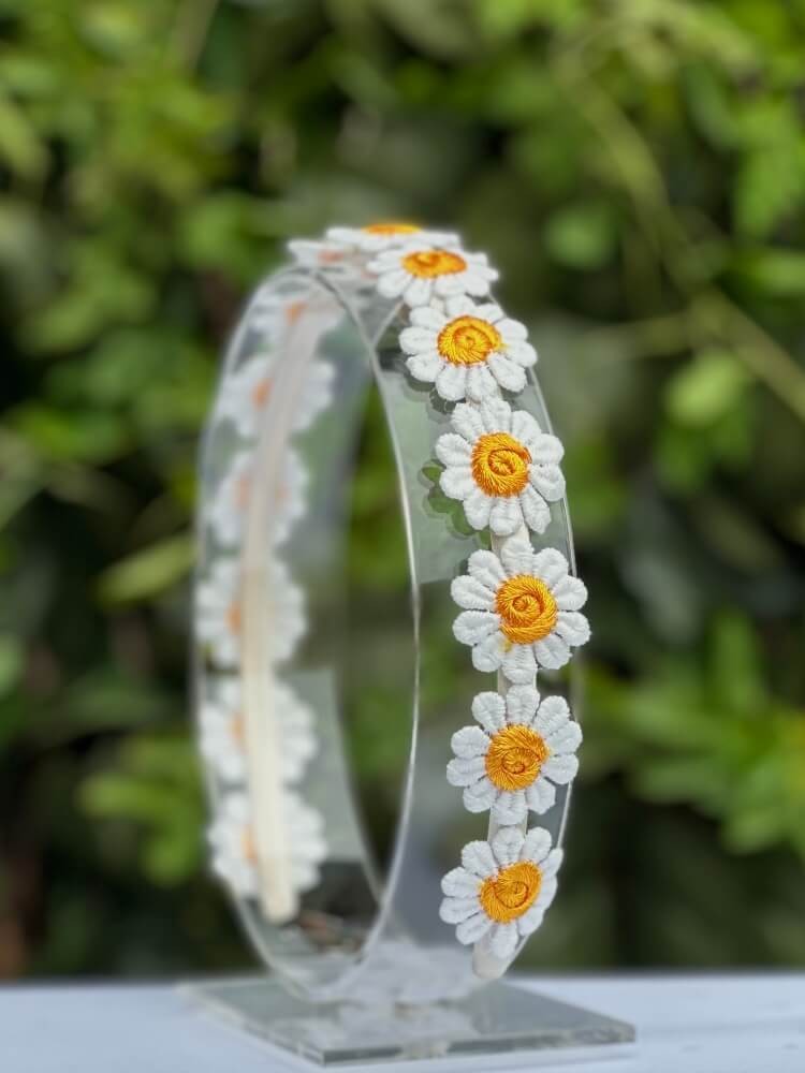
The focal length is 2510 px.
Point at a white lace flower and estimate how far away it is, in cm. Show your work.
Pixel: (520, 610)
Edges: (488, 552), (551, 670)
Size in pixels = √((551 − 488)² + (670 − 552)²) = 134 px
True size ≈ 2.2 cm
Depth = focal length × true size ÷ size in pixels = 2510 × 2.2 ÷ 134 = 41.2 cm
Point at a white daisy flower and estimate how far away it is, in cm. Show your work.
Pixel: (514, 753)
Edges: (470, 811), (559, 696)
Size in pixels = √((559 − 470)² + (811 − 696)²) = 145 px
True size ≈ 2.4 cm
Depth = focal length × true size ÷ size in pixels = 2510 × 2.4 ÷ 145 = 41.5 cm
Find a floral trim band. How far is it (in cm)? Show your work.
Pixel: (487, 593)
Edges: (407, 223), (466, 942)
Size in pixels = √((466 − 407)² + (942 − 223)²) = 721 px
True size ≈ 12.2 cm
Depth = focal length × true size ÷ size in pixels = 2510 × 12.2 ÷ 721 = 42.5 cm
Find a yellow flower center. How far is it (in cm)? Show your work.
Pixel: (511, 891)
Edges: (486, 914), (537, 867)
Size in pixels = √((537 − 486)² + (914 − 867)²) = 69 px
True size ≈ 1.2 cm
Depth = focal length × true size ÷ size in pixels = 2510 × 1.2 ÷ 69 = 43.7 cm
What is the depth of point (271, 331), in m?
0.53
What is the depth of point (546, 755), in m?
0.42
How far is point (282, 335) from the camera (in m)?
0.53
